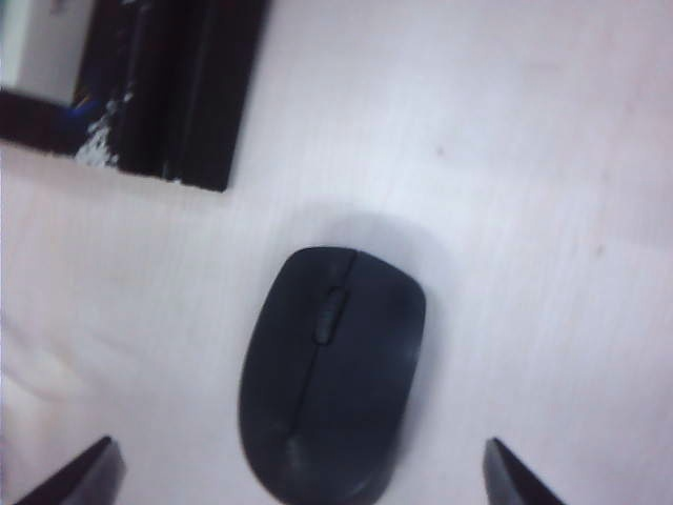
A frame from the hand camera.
### Find the depth of the point at (313, 370). [metres]
0.16 m

### Find the depth of the point at (288, 162). [metres]
0.19 m

### Find the depth of the point at (426, 204). [metres]
0.17 m

### Find the depth of the point at (541, 197). [metres]
0.16 m

### Find the depth of the point at (215, 97). [metres]
0.19 m

